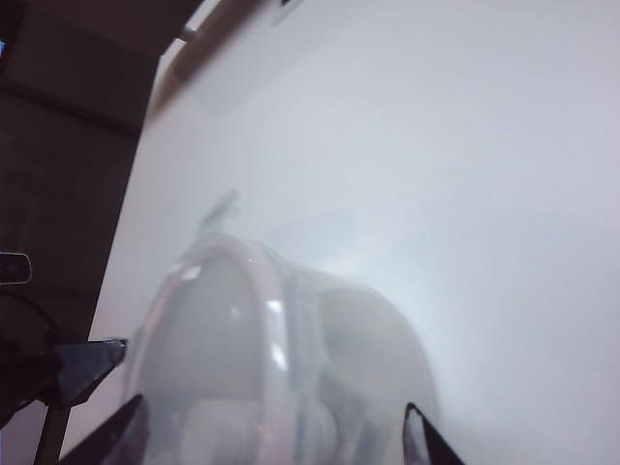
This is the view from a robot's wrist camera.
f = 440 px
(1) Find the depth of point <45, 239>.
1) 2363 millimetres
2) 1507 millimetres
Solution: 1
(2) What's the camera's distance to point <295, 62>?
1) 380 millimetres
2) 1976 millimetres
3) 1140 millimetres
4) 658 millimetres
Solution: 1
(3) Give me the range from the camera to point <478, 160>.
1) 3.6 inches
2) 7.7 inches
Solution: 2
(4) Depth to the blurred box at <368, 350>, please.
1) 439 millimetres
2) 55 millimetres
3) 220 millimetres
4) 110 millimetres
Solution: 3
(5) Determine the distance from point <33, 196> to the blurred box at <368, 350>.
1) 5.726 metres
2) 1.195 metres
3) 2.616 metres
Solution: 3
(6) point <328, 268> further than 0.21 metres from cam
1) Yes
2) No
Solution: 1
